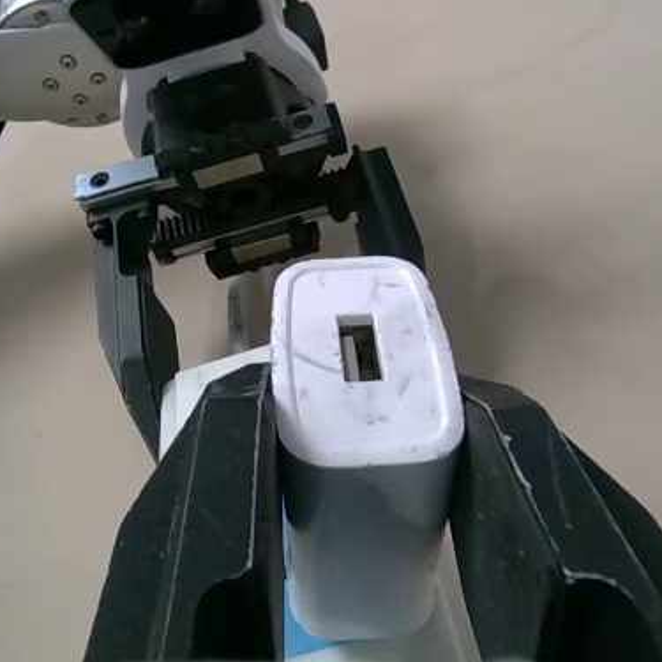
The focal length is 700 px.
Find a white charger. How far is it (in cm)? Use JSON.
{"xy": [357, 433], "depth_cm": 8.1}
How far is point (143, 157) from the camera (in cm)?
19.2
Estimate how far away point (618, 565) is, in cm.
6.1
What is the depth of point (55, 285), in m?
0.290
